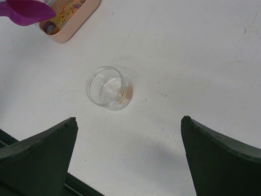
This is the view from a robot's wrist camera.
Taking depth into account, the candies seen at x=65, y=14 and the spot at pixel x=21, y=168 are 0.538 meters apart.
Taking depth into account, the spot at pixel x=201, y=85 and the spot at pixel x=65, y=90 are 0.326 meters apart.
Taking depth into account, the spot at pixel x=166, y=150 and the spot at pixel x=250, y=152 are 0.277 meters apart.
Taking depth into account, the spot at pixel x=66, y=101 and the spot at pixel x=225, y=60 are 0.373 meters apart.
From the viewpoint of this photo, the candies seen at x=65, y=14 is 0.512 meters away.
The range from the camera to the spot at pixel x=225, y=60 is 0.352 meters.
